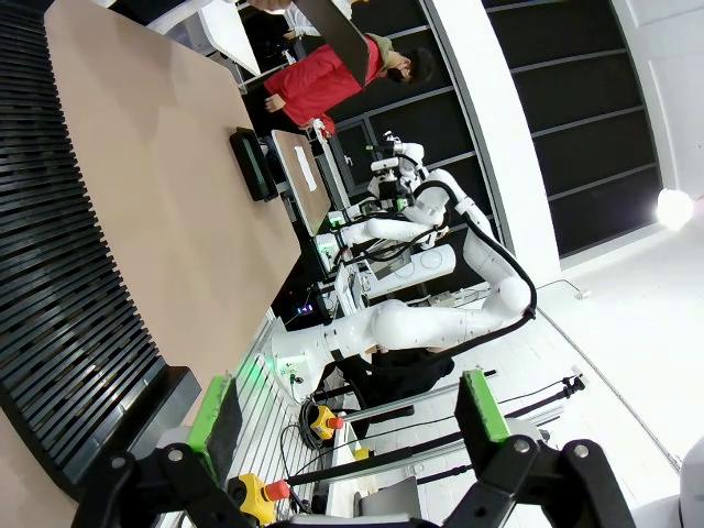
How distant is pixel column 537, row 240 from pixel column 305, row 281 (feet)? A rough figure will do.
12 feet
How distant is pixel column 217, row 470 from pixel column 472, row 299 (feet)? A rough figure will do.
17 feet
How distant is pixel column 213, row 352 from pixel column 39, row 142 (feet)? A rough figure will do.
1 foot
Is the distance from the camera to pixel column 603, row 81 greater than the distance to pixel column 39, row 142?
yes
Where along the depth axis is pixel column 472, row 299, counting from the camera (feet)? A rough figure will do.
17 feet
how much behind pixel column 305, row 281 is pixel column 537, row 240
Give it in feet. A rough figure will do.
9 feet
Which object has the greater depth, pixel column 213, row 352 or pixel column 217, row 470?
pixel column 213, row 352
